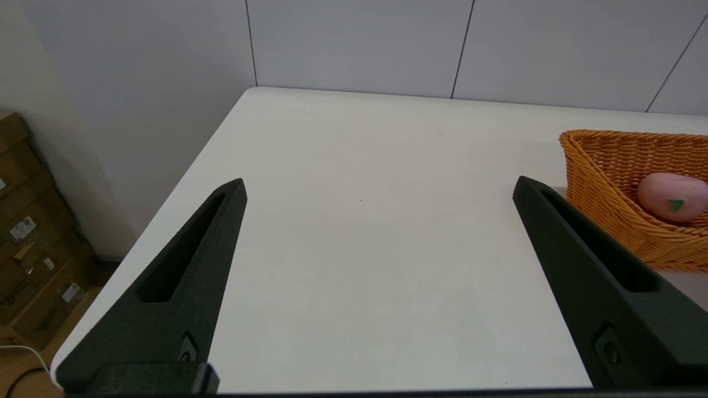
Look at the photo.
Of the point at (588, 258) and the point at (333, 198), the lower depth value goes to the point at (588, 258).
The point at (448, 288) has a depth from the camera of 35.8 cm.
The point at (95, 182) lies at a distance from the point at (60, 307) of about 42.8 cm.
